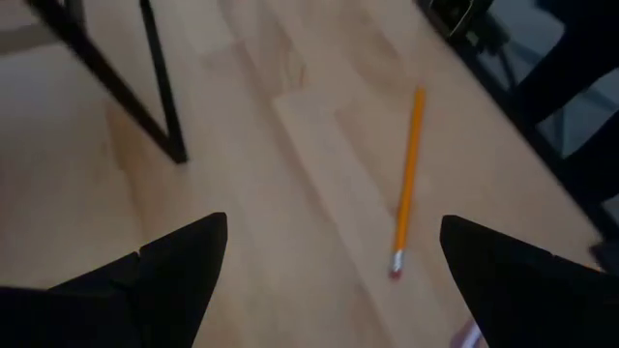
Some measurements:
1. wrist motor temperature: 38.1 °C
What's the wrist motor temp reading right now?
38.1 °C
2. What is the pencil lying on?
a light wooden tabletop
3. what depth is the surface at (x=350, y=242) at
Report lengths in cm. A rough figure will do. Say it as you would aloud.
twenty-five centimetres
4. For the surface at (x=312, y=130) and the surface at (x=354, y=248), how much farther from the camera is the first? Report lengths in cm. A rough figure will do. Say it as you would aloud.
four centimetres
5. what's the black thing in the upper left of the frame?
a thin black angular frame
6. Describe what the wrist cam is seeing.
A blurry, tilted view of a light wooden table with an orange pencil on it, a black frame at the upper left, and two dark gripper fingers at the bottom.
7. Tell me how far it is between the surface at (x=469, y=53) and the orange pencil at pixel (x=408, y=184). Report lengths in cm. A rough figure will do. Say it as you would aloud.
seventeen centimetres
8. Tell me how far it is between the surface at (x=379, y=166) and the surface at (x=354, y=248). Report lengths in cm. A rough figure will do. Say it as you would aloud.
eight centimetres
